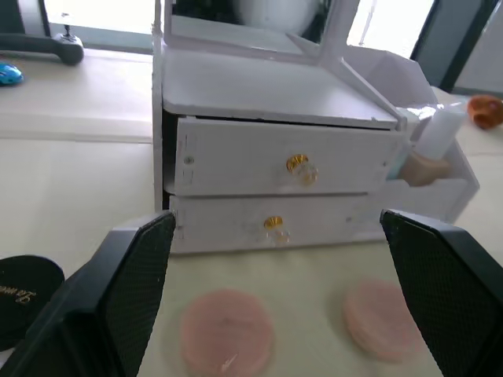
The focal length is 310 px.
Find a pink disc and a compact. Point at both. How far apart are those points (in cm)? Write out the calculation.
Pink disc: at (228, 337), depth ≈ 18.1 cm
Compact: at (30, 278), depth ≈ 17.0 cm
Offset across the image ≈ 11.6 cm
Depth offset = 18.1 - 17.0 = 1.1 cm
Total distance = sqrt(offset across the image^2 + depth offset^2) = sqrt(11.6^2 + 1.1^2) = 11.7 cm
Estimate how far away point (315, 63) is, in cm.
28.1
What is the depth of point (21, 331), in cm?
15.3
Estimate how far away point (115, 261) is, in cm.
6.5
